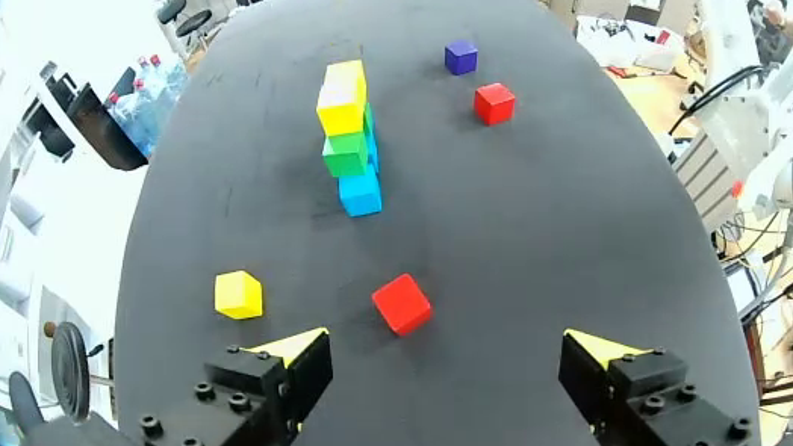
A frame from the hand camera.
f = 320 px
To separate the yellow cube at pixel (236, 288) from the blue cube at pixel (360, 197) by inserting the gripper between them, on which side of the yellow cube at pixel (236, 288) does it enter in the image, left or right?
Right

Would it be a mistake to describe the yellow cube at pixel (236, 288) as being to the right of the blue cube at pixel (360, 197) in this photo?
Yes

